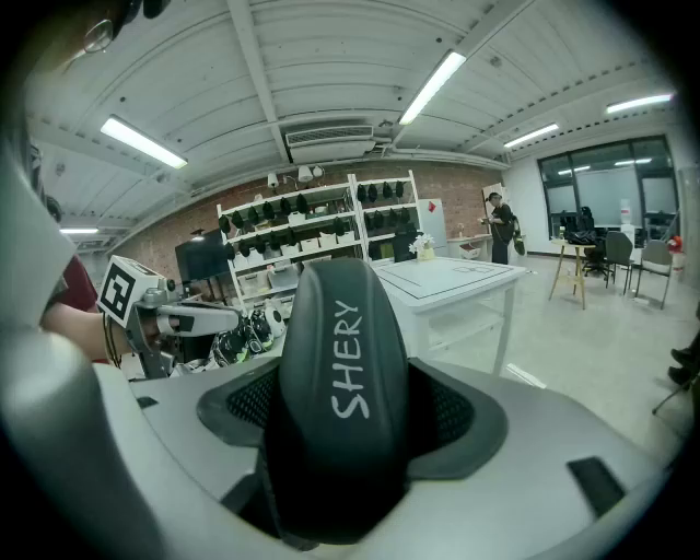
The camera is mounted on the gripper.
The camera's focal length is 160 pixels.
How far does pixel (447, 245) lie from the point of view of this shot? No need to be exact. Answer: 3.0 metres
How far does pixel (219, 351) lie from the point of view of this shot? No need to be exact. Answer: 1.3 metres
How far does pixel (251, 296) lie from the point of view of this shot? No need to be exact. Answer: 2.2 metres
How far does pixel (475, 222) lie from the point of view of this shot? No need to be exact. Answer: 3.4 metres
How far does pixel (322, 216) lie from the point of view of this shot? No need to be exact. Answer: 2.3 metres
